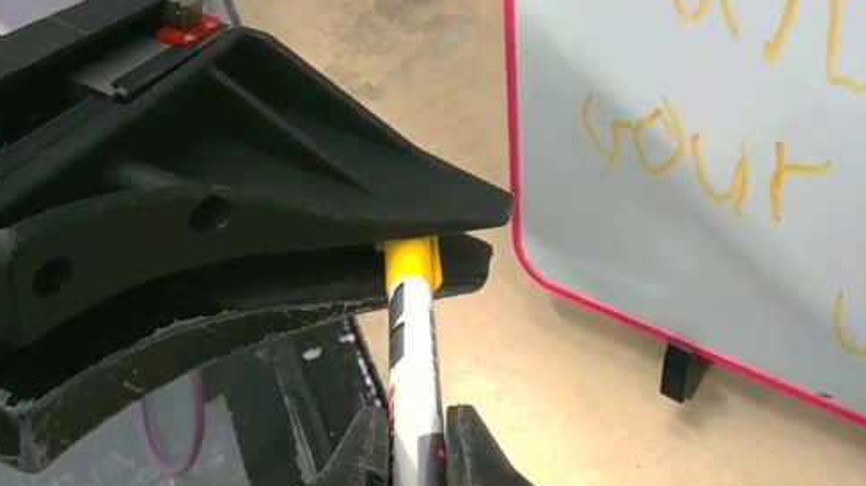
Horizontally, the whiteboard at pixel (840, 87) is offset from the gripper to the right.
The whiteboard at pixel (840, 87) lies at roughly 260 millimetres from the camera.
